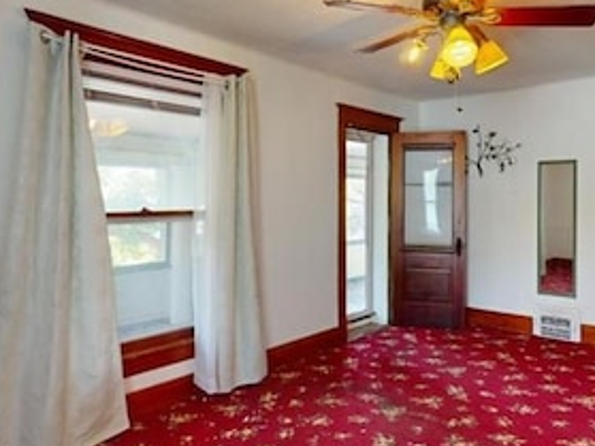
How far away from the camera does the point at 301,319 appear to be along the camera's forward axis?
14.9 ft

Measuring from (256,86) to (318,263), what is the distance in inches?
62.0

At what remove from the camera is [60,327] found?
2.85 metres

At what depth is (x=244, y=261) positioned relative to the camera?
380 centimetres

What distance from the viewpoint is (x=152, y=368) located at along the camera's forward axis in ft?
11.5

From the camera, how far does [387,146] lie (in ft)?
18.6

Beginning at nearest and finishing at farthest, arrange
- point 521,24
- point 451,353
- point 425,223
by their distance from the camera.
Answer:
point 521,24, point 451,353, point 425,223

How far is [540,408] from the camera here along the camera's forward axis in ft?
10.5

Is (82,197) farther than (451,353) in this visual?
No

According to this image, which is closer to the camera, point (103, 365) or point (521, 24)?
point (521, 24)

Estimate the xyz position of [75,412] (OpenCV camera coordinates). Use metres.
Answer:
(-1.16, 1.02, 2.91)

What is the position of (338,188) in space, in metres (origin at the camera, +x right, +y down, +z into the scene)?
(0.40, -0.30, 4.86)

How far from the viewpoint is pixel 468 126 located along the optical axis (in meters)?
5.55

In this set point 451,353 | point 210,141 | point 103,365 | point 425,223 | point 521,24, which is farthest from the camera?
point 425,223

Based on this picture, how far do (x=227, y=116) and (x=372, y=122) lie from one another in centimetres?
197

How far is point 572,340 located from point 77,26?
4.66m

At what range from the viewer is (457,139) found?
5355 mm

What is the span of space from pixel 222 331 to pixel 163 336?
388 millimetres

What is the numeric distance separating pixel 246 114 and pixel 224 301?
1.34 meters

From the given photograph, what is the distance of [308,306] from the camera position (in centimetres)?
461

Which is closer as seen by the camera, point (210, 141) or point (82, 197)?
point (82, 197)

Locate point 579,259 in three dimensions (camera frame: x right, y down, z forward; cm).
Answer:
(267, 35, 476)

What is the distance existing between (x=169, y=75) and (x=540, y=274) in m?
3.81
